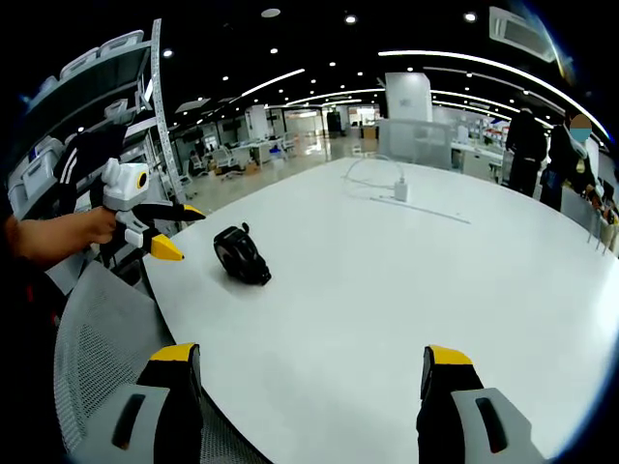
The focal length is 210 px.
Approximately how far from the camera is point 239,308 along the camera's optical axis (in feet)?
0.94

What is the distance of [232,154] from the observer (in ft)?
14.44

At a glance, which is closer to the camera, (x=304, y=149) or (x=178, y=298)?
(x=178, y=298)

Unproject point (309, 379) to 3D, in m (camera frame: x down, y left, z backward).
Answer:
(0.145, 0.004, -0.188)

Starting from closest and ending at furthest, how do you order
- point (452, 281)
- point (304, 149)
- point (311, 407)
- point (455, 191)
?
point (311, 407), point (452, 281), point (455, 191), point (304, 149)

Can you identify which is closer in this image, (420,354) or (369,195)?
(420,354)

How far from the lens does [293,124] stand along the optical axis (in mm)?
4942

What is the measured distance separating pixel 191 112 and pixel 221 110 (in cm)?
89.0

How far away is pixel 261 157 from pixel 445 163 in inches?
161.64

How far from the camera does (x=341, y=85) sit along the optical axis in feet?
14.39

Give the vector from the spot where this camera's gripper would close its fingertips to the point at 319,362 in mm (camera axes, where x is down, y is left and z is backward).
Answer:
(71, -4, -79)

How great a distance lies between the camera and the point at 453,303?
23.7 cm

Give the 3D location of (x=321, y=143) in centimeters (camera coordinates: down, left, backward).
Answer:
(-259.0, -22.4, -475.3)

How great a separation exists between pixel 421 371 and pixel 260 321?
21.5cm

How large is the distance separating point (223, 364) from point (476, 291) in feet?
1.24

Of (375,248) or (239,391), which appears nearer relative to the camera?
(239,391)

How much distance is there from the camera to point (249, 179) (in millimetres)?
3567

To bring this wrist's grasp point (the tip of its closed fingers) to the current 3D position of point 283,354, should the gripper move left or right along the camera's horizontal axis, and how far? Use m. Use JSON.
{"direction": "left", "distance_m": 0.038}

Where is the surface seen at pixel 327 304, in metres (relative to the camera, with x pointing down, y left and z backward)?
(0.081, -0.020, -0.276)

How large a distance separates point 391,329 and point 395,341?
1.9 cm

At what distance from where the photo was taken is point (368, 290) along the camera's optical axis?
0.942 feet

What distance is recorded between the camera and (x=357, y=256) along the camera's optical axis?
0.35 metres

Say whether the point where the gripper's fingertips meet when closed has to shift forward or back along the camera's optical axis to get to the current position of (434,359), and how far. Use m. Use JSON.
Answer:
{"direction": "back", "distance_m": 0.047}

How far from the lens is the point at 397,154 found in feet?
3.51

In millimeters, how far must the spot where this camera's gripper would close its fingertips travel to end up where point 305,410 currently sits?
110

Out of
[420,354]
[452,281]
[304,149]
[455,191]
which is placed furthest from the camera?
[304,149]

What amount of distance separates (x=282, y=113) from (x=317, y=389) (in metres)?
6.13
